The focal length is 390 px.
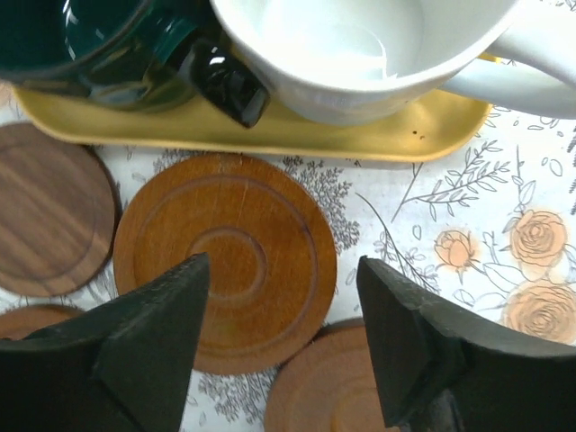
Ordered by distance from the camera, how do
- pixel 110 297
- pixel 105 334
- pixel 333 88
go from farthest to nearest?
pixel 110 297 > pixel 333 88 > pixel 105 334

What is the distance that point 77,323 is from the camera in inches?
3.19

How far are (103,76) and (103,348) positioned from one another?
8.4 cm

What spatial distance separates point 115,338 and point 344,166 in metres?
0.138

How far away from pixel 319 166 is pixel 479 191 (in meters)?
0.077

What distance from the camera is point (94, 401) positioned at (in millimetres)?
63

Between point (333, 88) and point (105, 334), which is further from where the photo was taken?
point (333, 88)

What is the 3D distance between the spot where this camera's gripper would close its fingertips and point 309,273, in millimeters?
38

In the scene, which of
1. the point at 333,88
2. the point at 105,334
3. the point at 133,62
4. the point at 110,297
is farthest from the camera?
the point at 110,297

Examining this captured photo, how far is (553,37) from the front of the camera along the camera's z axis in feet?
0.324

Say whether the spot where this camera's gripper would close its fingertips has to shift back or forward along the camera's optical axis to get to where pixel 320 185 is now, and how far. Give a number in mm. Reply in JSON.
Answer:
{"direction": "forward", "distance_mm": 40}

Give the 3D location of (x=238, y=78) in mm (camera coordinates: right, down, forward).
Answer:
(-16, -44, 123)

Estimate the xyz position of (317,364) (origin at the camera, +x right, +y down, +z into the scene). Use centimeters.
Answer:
(1.4, 7.3, 18.9)

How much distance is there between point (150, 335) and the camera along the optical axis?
88 mm

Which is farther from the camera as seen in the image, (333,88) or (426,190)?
(426,190)

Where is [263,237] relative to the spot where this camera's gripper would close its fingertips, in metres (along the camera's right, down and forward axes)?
(-0.010, -0.010, 0.036)

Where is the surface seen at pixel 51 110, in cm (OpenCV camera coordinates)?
(-11.4, -5.1, 18.5)

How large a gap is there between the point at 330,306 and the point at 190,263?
0.295 ft

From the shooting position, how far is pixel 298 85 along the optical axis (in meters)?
0.103

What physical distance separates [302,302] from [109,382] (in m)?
0.126

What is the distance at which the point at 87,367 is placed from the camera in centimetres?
6.1

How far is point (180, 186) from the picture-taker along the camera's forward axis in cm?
18.4

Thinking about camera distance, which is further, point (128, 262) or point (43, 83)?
point (128, 262)

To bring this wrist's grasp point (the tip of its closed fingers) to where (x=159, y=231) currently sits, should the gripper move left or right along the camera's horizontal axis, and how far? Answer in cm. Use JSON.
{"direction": "left", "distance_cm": 6.1}

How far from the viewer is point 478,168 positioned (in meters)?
0.183

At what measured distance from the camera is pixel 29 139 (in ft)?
0.621

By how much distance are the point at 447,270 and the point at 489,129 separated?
70 mm
